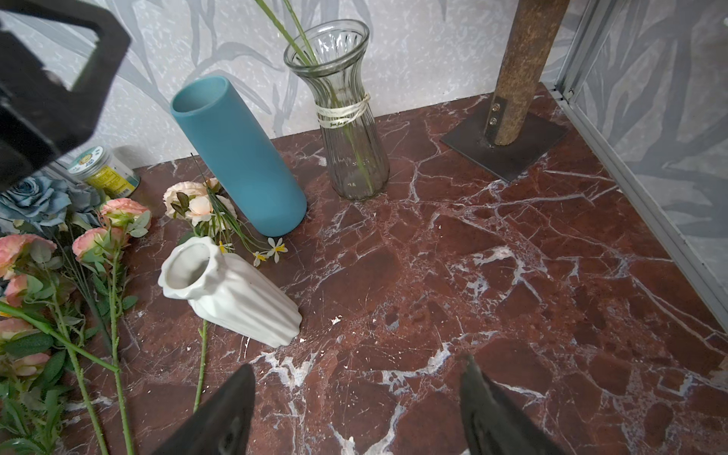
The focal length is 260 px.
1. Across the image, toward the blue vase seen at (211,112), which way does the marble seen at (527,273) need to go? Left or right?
Left
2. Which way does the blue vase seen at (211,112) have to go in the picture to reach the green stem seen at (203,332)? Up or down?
Down
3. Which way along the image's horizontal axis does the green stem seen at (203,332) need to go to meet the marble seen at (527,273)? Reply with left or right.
Right
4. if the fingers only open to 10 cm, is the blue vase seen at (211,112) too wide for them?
No
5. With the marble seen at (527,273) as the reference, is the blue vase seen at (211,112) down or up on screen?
Up
